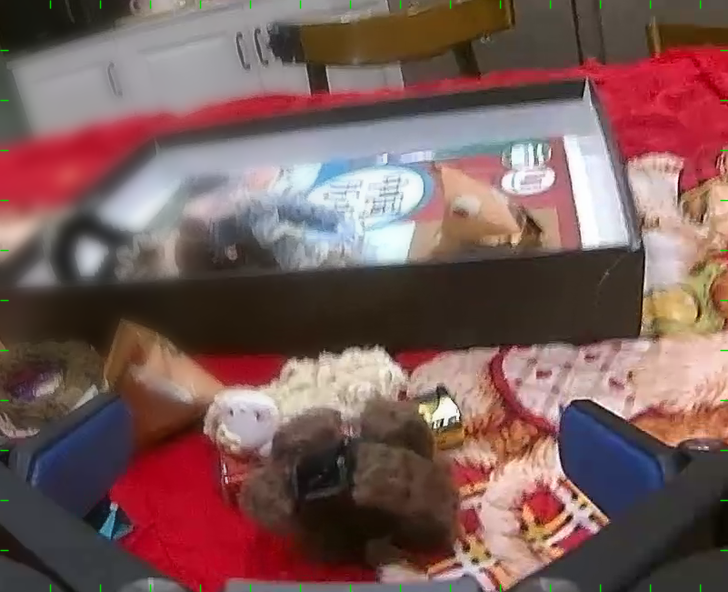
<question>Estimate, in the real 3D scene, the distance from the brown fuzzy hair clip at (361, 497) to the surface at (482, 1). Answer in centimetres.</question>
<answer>103.8</answer>
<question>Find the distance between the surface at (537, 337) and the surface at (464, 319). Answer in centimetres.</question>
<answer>2.9</answer>
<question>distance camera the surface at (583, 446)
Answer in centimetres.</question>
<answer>11.4</answer>
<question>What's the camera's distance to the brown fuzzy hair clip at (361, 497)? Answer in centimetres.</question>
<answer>17.0</answer>
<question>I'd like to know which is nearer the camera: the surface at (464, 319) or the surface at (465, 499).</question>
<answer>surface at (465, 499)</answer>
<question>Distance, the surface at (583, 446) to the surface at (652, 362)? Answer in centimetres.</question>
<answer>13.6</answer>
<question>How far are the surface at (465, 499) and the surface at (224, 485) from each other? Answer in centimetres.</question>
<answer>7.9</answer>
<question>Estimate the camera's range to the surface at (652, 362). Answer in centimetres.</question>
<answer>23.3</answer>
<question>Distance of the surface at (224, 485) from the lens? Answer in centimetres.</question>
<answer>21.9</answer>
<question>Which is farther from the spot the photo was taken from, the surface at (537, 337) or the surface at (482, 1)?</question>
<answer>surface at (482, 1)</answer>
